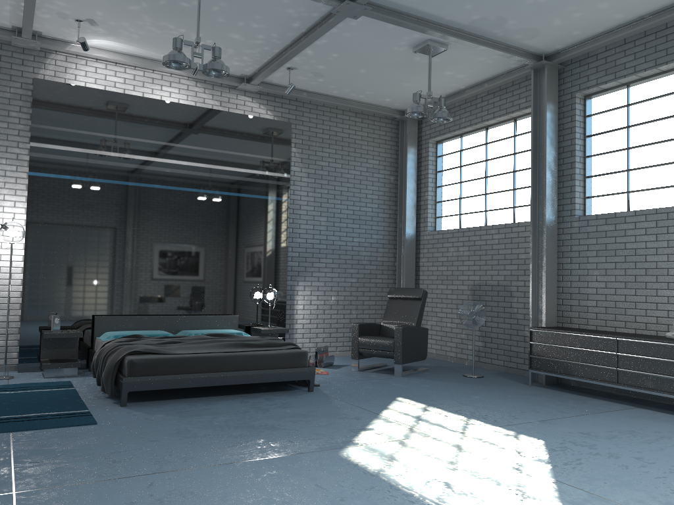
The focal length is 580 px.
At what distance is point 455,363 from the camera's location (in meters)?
8.62

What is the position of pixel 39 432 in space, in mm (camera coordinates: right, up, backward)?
(-2157, -1307, -4236)

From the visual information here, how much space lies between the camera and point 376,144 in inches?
377

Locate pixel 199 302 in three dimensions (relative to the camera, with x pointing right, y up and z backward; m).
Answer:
(-1.86, -0.68, -7.87)

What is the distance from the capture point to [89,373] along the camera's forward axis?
22.5 ft

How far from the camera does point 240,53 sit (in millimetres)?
7360

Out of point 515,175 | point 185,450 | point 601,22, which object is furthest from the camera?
point 515,175

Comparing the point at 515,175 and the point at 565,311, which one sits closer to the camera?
the point at 565,311

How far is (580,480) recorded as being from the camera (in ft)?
11.4

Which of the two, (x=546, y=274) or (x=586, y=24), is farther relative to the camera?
(x=546, y=274)

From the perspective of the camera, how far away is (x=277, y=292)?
809 centimetres

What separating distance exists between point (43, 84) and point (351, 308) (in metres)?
5.24

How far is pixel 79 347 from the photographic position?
7.12 meters

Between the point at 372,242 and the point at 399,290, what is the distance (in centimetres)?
154

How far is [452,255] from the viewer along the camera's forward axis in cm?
886

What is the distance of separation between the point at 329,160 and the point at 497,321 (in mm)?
3522

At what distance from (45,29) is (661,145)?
705 cm

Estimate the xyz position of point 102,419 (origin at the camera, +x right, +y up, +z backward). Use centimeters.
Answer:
(-188, -134, -468)

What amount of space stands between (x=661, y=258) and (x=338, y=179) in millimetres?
4740

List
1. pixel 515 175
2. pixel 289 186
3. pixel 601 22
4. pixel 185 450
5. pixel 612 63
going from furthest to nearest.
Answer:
pixel 289 186, pixel 515 175, pixel 612 63, pixel 601 22, pixel 185 450

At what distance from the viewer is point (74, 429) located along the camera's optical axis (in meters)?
4.35

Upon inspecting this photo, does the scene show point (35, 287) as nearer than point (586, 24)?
No

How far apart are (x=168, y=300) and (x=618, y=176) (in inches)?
226
